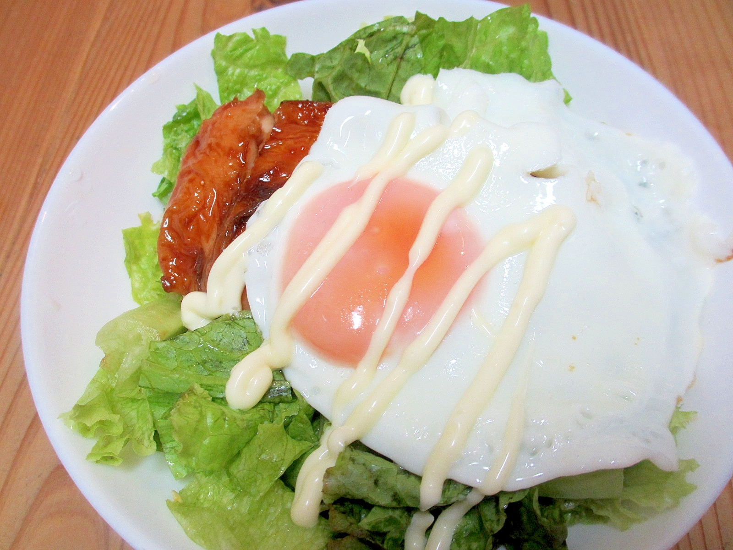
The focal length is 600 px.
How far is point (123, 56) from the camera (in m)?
0.223
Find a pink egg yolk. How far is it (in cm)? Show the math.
Location: (374, 267)
Edges: (297, 332), (461, 211)
Apparent size = √((461 − 297)² + (332 − 211)²) = 204 px
Actual size ≈ 4.4 cm
Distance = focal length × actual size / apparent size = 600 × 4.4 / 204 = 12.9 cm
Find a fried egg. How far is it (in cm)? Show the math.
Location: (582, 307)
Edges: (259, 212), (699, 348)
Apparent size = √((699 − 259)² + (348 − 212)²) = 461 px
Actual size ≈ 10.1 cm
Distance = focal length × actual size / apparent size = 600 × 10.1 / 461 = 13.1 cm
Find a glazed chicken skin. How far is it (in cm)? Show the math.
Location: (229, 181)
Edges: (162, 282), (288, 102)
Apparent size = √((288 − 162)² + (282 − 102)²) = 220 px
Actual size ≈ 5.9 cm
Distance = focal length × actual size / apparent size = 600 × 5.9 / 220 = 16.1 cm
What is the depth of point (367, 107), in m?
0.148
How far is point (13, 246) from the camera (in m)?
0.195
